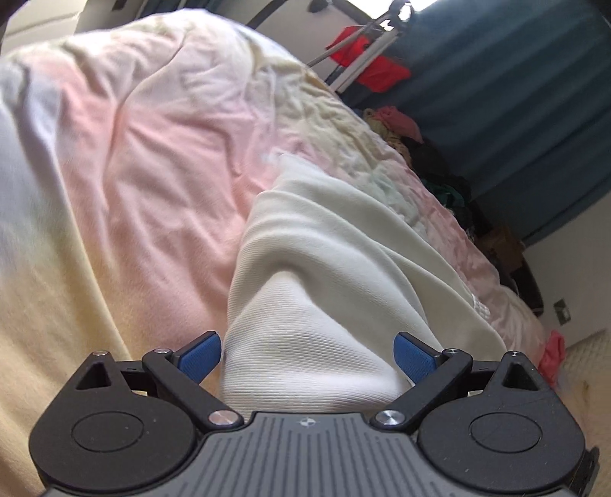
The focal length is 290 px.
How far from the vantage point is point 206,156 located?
0.763 feet

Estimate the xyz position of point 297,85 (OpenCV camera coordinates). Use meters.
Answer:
(-0.022, -0.330, 0.444)

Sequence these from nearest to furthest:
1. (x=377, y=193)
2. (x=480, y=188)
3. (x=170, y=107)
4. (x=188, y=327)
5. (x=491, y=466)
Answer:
1. (x=491, y=466)
2. (x=188, y=327)
3. (x=170, y=107)
4. (x=377, y=193)
5. (x=480, y=188)

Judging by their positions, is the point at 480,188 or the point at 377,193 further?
the point at 480,188

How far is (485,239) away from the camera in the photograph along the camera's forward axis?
5.236 feet

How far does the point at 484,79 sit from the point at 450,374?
1772mm

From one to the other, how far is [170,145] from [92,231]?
0.358 feet

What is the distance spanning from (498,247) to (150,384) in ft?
6.097

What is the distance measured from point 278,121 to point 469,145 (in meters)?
1.536

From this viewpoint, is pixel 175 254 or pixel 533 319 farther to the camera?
pixel 533 319

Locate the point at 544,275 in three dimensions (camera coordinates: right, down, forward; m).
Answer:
(1.655, 0.065, 1.494)

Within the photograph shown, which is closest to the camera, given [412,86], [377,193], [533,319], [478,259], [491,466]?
[491,466]

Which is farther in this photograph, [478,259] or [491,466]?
[478,259]

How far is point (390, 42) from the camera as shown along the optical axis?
34.73 inches

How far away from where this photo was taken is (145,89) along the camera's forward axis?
209mm

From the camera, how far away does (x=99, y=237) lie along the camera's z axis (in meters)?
0.139

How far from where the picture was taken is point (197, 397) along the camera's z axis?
0.068 metres

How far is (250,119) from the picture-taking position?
30.8cm

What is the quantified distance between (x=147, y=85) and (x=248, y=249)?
0.713ft

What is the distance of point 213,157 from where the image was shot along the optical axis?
239 mm

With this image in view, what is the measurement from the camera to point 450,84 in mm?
1206

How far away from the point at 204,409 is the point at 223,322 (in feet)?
0.395

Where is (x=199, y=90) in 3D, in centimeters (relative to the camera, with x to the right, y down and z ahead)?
(-12.3, -19.7, 25.7)
